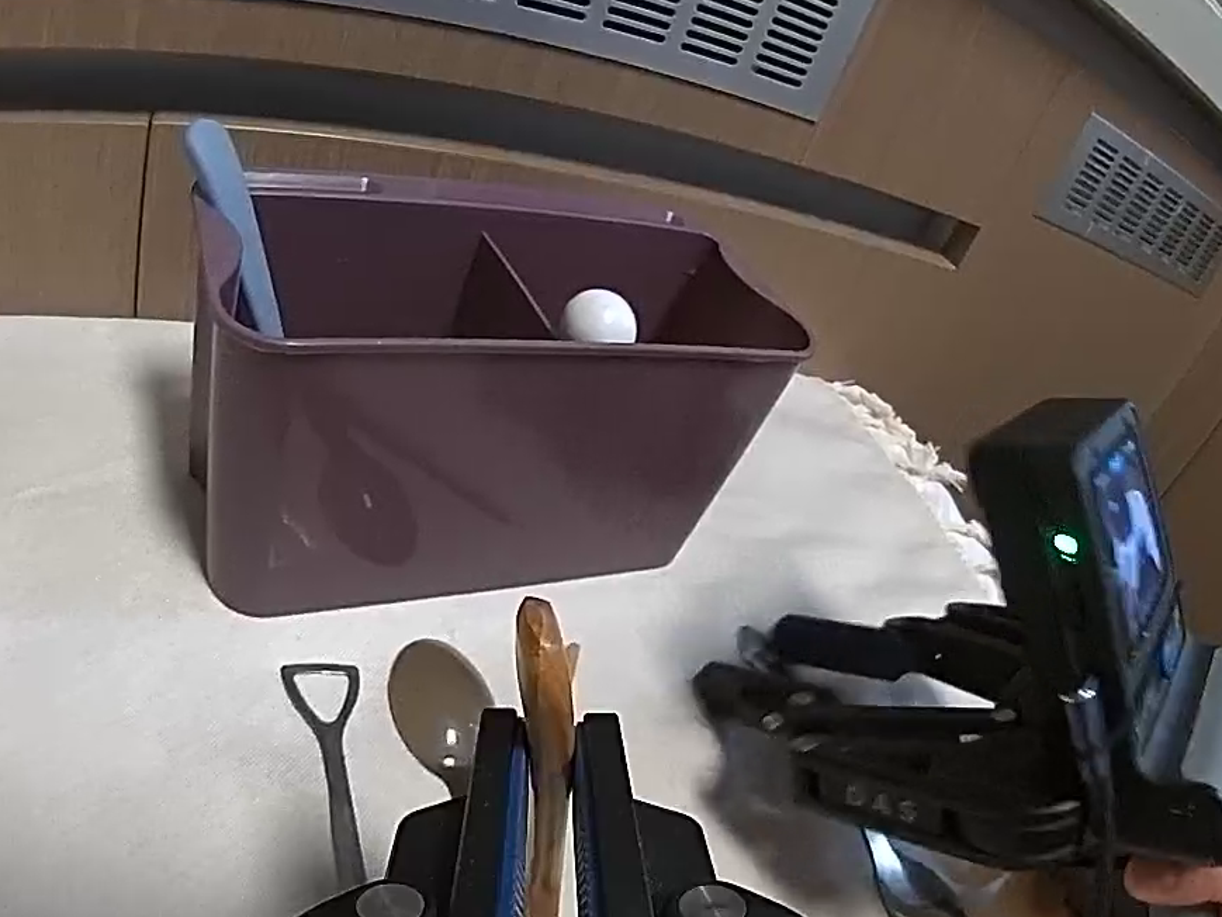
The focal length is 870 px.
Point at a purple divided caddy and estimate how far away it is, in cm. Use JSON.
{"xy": [418, 442], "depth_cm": 22.9}
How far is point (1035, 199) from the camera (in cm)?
44.8
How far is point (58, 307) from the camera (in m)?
0.32
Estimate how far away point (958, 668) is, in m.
0.26
